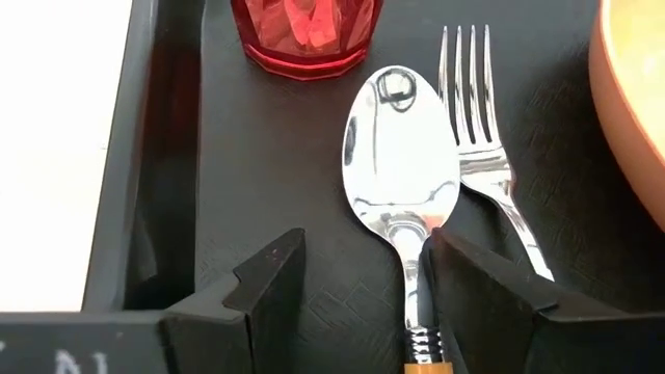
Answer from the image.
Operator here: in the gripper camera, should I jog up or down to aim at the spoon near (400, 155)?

up

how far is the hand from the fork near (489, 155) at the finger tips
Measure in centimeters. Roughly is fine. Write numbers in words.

six centimetres

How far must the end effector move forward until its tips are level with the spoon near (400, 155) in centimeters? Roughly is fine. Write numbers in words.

two centimetres

